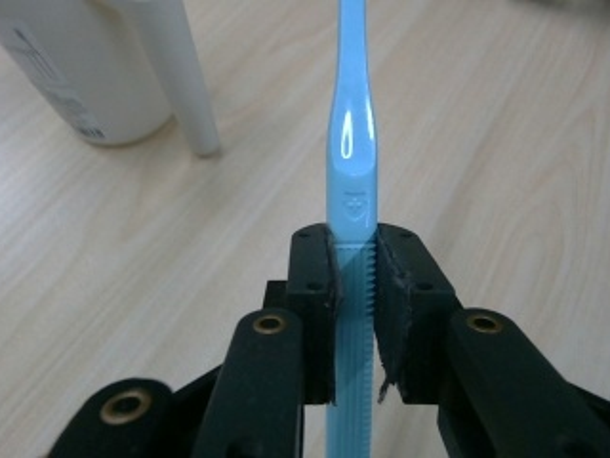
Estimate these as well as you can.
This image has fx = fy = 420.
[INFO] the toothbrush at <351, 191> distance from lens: 95 mm
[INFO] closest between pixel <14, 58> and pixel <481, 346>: pixel <481, 346>
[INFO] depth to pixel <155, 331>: 191 mm
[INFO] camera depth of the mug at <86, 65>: 193 mm
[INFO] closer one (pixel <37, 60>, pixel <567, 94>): pixel <37, 60>
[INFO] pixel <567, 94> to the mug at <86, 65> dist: 268 mm
